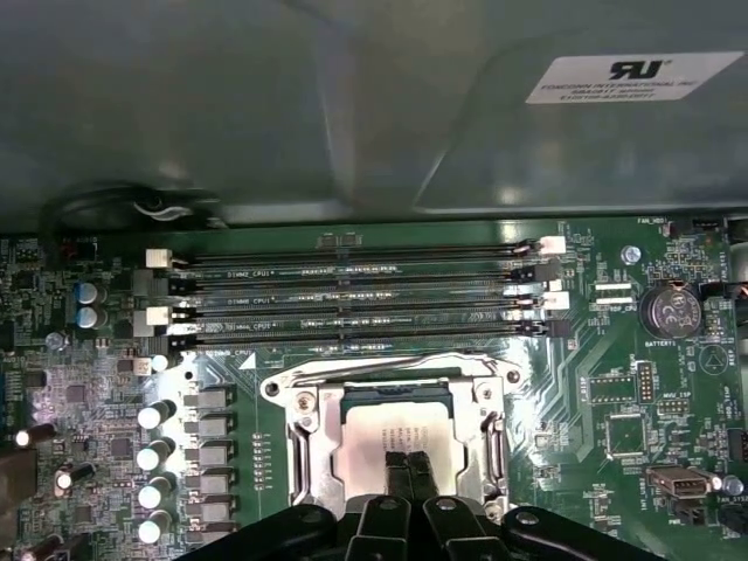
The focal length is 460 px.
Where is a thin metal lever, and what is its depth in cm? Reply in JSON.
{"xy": [361, 368], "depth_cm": 17.6}
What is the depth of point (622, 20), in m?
0.06
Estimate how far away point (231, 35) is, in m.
0.07
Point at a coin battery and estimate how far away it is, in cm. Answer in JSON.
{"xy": [674, 310], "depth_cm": 18.1}
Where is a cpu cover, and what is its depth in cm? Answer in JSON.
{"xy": [317, 449], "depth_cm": 17.2}
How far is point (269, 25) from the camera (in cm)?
6.7
